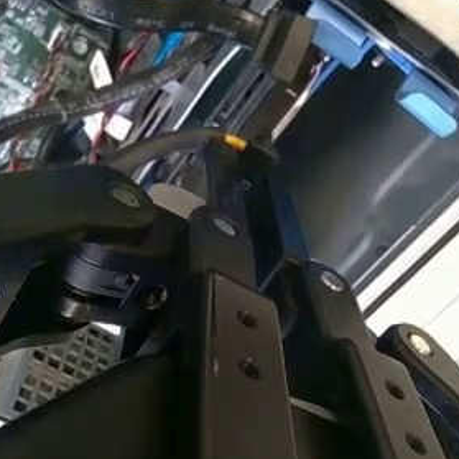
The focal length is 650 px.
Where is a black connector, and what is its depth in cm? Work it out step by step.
Location: (282, 53)
Edge pixels: (275, 78), (296, 14)
Span in the image = sqrt((296 - 275)**2 + (78 - 14)**2) = 67 px
Actual span ~ 1.4 cm
Distance = focal length * actual span / span in the image = 650 * 1.4 / 67 = 13.6 cm
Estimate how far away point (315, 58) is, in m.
0.170
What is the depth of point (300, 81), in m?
0.173
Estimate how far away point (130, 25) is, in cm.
12.5
